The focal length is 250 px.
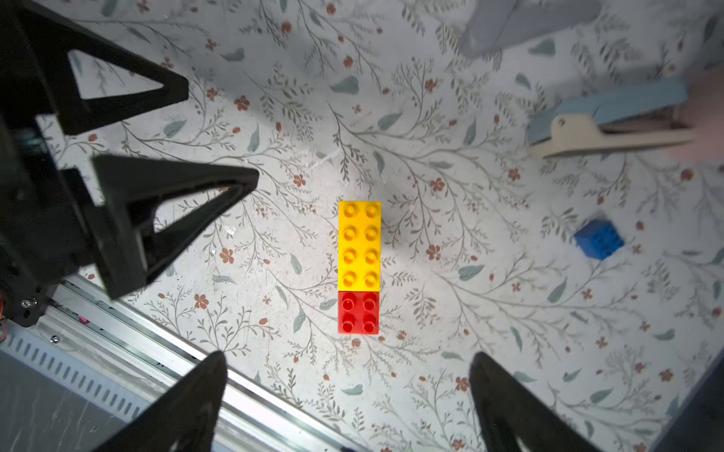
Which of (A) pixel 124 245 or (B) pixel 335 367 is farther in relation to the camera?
(B) pixel 335 367

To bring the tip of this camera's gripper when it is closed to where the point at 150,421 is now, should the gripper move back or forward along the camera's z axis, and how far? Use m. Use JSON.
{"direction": "back", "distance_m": 0.033}

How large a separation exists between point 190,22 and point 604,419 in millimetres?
677

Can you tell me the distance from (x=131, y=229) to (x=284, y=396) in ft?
0.997

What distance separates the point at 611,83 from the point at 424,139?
0.727 feet

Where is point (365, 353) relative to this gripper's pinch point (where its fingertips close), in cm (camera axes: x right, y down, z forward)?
(1.8, 10.4, 22.4)

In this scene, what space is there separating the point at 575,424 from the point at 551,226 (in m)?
0.245

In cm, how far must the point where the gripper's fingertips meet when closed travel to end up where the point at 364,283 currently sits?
9.6

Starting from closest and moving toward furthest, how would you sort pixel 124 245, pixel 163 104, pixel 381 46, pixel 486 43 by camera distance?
pixel 124 245 < pixel 163 104 < pixel 486 43 < pixel 381 46

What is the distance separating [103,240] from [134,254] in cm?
1.4

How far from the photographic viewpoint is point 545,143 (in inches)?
10.57

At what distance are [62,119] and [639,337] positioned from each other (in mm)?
596

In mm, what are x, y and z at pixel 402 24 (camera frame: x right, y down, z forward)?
(58, -207, 285)

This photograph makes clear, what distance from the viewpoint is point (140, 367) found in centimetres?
32.0

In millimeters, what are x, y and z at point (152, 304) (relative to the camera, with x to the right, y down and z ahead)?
(-246, 96, 314)

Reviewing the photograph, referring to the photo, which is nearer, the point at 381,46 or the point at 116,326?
the point at 381,46

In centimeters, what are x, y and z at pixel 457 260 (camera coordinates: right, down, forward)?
(13.0, 4.5, 30.9)

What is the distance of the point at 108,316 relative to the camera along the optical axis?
31.5 centimetres

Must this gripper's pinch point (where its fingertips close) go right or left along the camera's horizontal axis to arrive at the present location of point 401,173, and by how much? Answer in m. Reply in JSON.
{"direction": "right", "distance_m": 0.059}

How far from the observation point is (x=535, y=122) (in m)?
0.284

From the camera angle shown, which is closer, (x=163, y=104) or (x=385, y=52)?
(x=163, y=104)

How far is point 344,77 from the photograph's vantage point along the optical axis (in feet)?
0.953

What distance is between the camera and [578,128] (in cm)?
25.5

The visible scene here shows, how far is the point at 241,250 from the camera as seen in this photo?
0.308 meters

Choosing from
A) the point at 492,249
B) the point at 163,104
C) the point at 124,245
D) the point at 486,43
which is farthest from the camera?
the point at 492,249

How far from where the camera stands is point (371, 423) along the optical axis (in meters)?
0.328

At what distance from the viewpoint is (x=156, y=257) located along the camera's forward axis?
12.8cm
